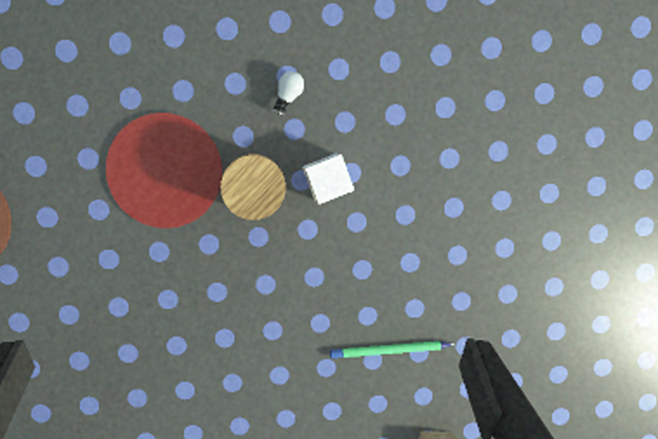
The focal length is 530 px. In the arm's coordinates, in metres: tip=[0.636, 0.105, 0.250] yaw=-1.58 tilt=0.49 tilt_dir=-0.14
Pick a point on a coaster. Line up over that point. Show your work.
Coaster: at (164, 170)
Going straight down, the gripper lands at: (247, 205)
Gap right in the picture ≈ -0.070 m
Gap up in the picture ≈ 0.025 m
Picture right, in the arm's axes = (cos(yaw), sin(yaw)) = (cos(-1.58), sin(-1.58)) = (-0.009, -1.000)
Picture up, in the arm's axes = (-sin(yaw), cos(yaw)) = (1.000, -0.009)
Move = gap right × picture right + gap up × picture up = -0.070 × (-0.009, -1.000) + 0.025 × (1.000, -0.009) = (0.026, 0.070) m
New position = tip + move = (0.636, 0.105) + (0.026, 0.070) = (0.662, 0.175) m
Length of the move = √(0.026² + 0.070²) = 0.075 m
Lined up already (within 0.02 m)? 0.075 ≥ 0.02, so no
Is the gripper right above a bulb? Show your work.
Bulb: at (289, 91)
Going straight down, the gripper lands at: (247, 205)
Gap right in the picture ≈ 0.035 m
Gap up in the picture ≈ 0.090 m
Picture right, in the arm's axes = (cos(yaw), sin(yaw)) = (cos(-1.58), sin(-1.58)) = (-0.009, -1.000)
Picture up, in the arm's axes = (-sin(yaw), cos(yaw)) = (1.000, -0.009)
Move = gap right × picture right + gap up × picture up = 0.035 × (-0.009, -1.000) + 0.090 × (1.000, -0.009) = (0.090, -0.036) m
New position = tip + move = (0.636, 0.105) + (0.090, -0.036) = (0.726, 0.069) m
Length of the move = √(0.090² + (-0.036)²) = 0.097 m
Lined up (within 0.02 m)? 0.097 ≥ 0.02, so no
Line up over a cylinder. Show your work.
Cylinder: at (252, 186)
Going straight down, the gripper lands at: (247, 205)
Gap right in the picture ≈ 0.005 m
Gap up in the picture ≈ 0.015 m
Picture right, in the arm's axes = (cos(yaw), sin(yaw)) = (cos(-1.58), sin(-1.58)) = (-0.009, -1.000)
Picture up, in the arm's axes = (-sin(yaw), cos(yaw)) = (1.000, -0.009)
Move = gap right × picture right + gap up × picture up = 0.005 × (-0.009, -1.000) + 0.015 × (1.000, -0.009) = (0.015, -0.005) m
New position = tip + move = (0.636, 0.105) + (0.015, -0.005) = (0.651, 0.100) m
Length of the move = √(0.015² + (-0.005)²) = 0.016 m
Lined up already (within 0.02 m)? 0.016 < 0.02, so yes
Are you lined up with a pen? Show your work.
Pen: at (388, 349)
Going straight down, the gripper lands at: (247, 205)
Gap right in the picture ≈ 0.127 m
Gap up in the picture ≈ -0.140 m
Picture right, in the arm's axes = (cos(yaw), sin(yaw)) = (cos(-1.58), sin(-1.58)) = (-0.009, -1.000)
Picture up, in the arm's axes = (-sin(yaw), cos(yaw)) = (1.000, -0.009)
Move = gap right × picture right + gap up × picture up = 0.127 × (-0.009, -1.000) + (-0.140) × (1.000, -0.009) = (-0.141, -0.126) m
New position = tip + move = (0.636, 0.105) + (-0.141, -0.126) = (0.495, -0.021) m
Length of the move = √((-0.141)² + (-0.126)²) = 0.189 m
Lined up (within 0.02 m)? 0.189 ≥ 0.02, so no
